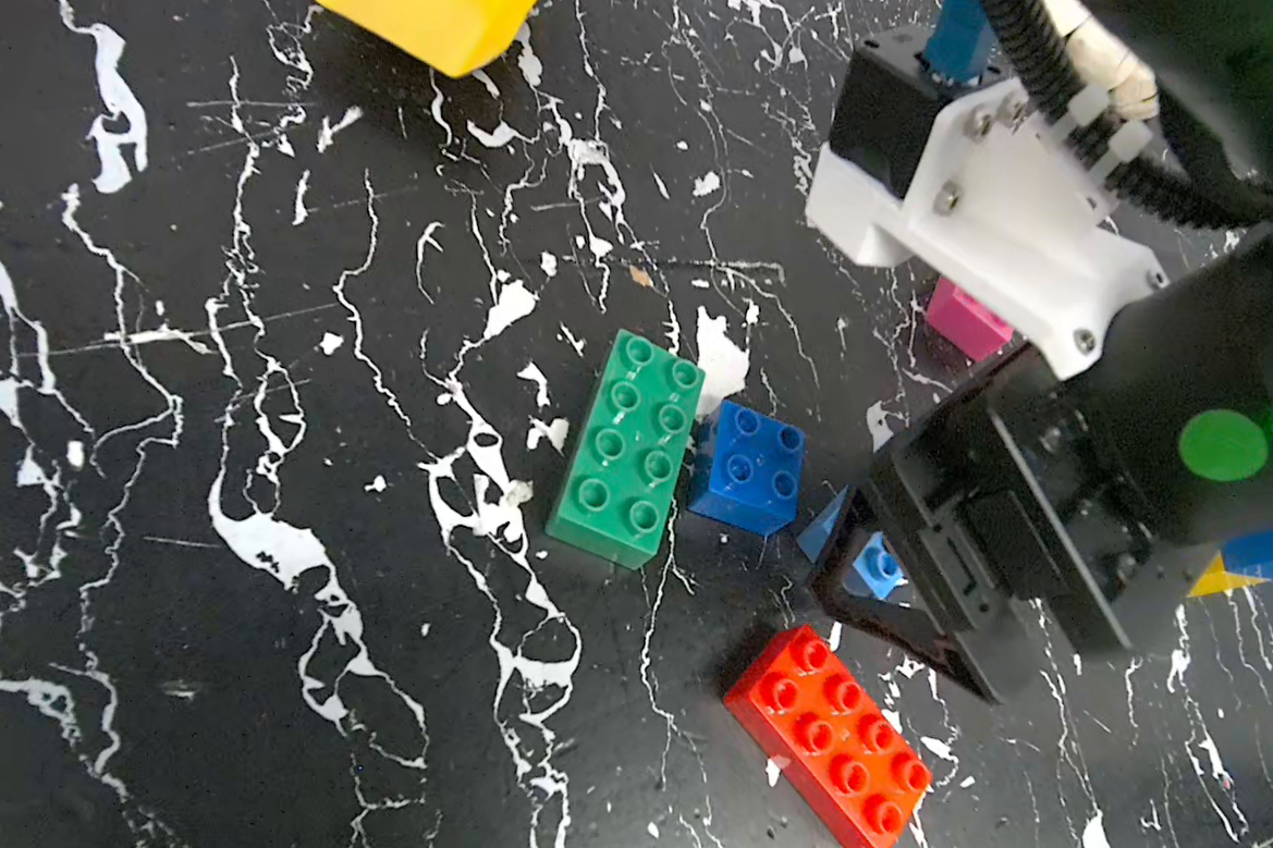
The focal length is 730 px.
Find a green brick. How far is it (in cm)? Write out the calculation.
Pixel: (612, 506)
Opposite edges: (597, 553), (661, 349)
Span in the image = √((661 − 597)² + (553 − 349)²) = 214 px
True span ≈ 6.5 cm
Depth = focal length × true span ÷ span in the image = 730 × 6.5 ÷ 214 = 22.2 cm
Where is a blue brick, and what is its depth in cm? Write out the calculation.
Pixel: (750, 456)
Opposite edges: (733, 525), (768, 417)
Span in the image = √((768 − 733)² + (525 − 417)²) = 114 px
True span ≈ 3.6 cm
Depth = focal length × true span ÷ span in the image = 730 × 3.6 ÷ 114 = 23.1 cm
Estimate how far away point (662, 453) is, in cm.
22.0
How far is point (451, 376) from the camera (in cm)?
22.5
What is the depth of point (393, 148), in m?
0.236
